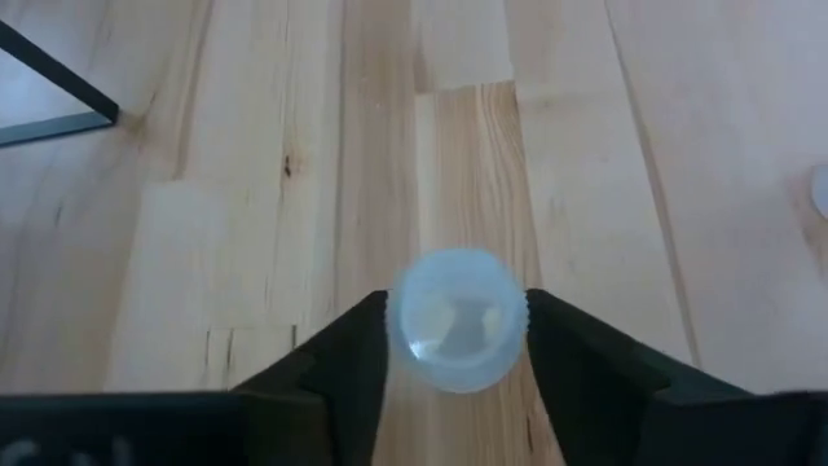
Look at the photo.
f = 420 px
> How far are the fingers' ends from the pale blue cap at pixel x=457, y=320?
2.1 centimetres.
